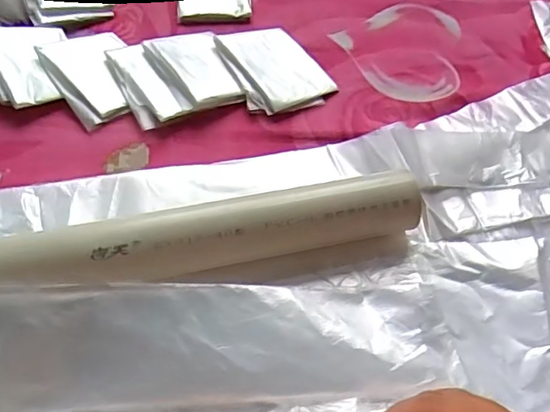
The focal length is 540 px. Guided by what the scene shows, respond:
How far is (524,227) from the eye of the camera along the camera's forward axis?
35.5 centimetres

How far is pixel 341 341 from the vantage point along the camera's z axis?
294 mm

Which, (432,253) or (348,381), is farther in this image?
(432,253)

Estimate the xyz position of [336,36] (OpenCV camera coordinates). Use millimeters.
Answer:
(54, -148, 473)

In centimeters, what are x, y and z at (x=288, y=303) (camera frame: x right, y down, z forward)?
(0.8, 5.4, 30.3)

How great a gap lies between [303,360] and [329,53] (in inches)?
10.77

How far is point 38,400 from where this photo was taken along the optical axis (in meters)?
0.28

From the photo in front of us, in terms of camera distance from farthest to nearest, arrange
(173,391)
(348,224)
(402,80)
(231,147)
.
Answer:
(402,80)
(231,147)
(348,224)
(173,391)

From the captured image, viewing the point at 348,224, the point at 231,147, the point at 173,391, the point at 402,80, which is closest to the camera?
the point at 173,391

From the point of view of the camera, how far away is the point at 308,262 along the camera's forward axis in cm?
33.3

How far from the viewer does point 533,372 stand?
297 mm

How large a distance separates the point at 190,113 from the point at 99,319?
17.9 cm

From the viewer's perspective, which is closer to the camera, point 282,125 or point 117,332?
point 117,332

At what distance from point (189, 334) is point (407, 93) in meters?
0.27

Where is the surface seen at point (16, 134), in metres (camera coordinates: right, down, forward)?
(-0.186, -0.052, 0.390)

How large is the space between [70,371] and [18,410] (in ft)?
0.10

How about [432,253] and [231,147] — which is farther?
[231,147]

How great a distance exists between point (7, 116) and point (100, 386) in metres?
0.23

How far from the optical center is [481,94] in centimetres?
43.4

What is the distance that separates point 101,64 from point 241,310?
24.1cm

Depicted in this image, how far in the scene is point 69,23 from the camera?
0.46 metres

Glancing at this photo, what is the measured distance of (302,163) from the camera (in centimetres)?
37.9

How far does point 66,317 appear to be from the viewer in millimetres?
286
